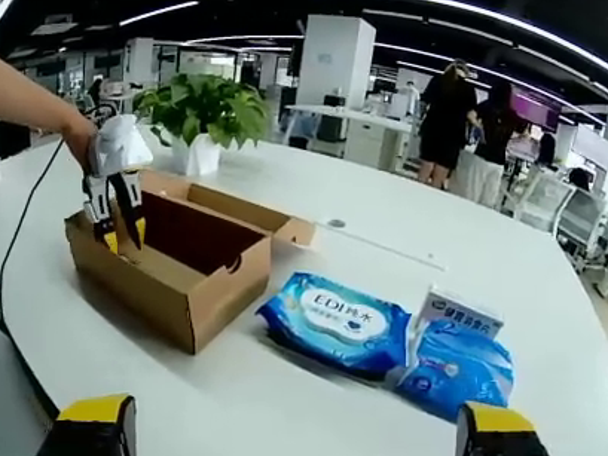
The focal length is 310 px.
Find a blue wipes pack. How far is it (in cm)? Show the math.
Pixel: (318, 318)
Endpoints: (268, 300), (404, 350)
Apparent size = √((404 − 268)² + (350 − 300)²) = 145 px
Physical size ≈ 16.8 cm
Distance from the camera = focal length × physical size / apparent size = 310 × 16.8 / 145 = 35.9 cm
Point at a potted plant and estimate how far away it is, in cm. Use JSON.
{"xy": [205, 112], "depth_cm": 73.0}
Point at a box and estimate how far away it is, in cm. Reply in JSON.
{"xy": [192, 303], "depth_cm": 29.6}
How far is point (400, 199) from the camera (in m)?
0.89
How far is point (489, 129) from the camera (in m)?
2.23
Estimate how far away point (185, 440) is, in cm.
24.1
